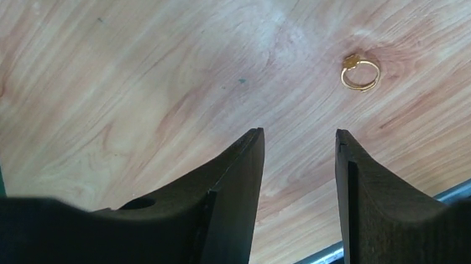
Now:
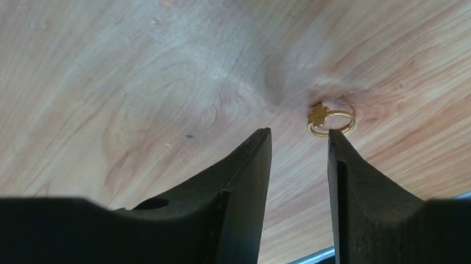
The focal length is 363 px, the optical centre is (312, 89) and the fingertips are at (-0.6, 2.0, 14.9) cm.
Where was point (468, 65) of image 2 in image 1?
out of view
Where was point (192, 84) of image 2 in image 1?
[257, 25]
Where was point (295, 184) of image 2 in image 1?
[322, 148]
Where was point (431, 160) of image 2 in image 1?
[442, 131]
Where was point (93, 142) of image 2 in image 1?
[163, 79]
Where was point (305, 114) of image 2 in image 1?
[340, 65]
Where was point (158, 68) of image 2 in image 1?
[235, 7]
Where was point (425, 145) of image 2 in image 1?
[437, 111]
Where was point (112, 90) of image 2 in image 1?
[194, 25]
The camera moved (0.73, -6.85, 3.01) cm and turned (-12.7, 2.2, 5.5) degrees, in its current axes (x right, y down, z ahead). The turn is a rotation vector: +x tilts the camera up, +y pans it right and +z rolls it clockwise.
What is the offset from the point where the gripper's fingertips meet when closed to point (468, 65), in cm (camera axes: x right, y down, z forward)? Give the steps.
Same point in image 1: out of view, so can't triangulate
Depth by eye ≈ 14.2 cm
Right of the camera = (x - centre x) × depth / focal length = (468 - 312) × 14.2 / 363 = 6.1 cm
Down from the camera = (y - centre y) × depth / focal length = (65 - 89) × 14.2 / 363 = -0.9 cm
From the fingertips = (right, down, depth) - fingertips = (6.1, -0.9, 14.2) - (-0.6, 2.0, 14.9) = (6.7, -2.9, -0.7) cm
Between the fingers? no
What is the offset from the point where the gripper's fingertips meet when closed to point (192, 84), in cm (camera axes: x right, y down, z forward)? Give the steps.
Same point in image 1: (257, 25)
Lens distortion: small
With the camera's turn undone = (257, 25) rotated by (12.7, -2.2, -5.5) degrees = (228, -57)
Shift in y = -57 - 84 = -141 px
Pixels from centre = -57 - 89 = -146 px
Depth = (focal length × move down - pixels from centre × move ahead) / shift = (363 × (-6.85) - (-146) × 3.01) / (-141) = (-2486.55 - (-439.46)) / (-141) = -2047.09 / (-141) = 14.5 cm
Right of the camera = (x - centre x) × depth / focal length = (192 - 312) × 14.5 / 363 = -4.8 cm
Down from the camera = (y - centre y) × depth / focal length = (84 - 89) × 14.5 / 363 = -0.2 cm
From the fingertips = (right, down, depth) - fingertips = (-4.8, -0.2, 14.5) - (-0.6, 2.0, 14.9) = (-4.2, -2.2, -0.4) cm
Between the fingers? maybe
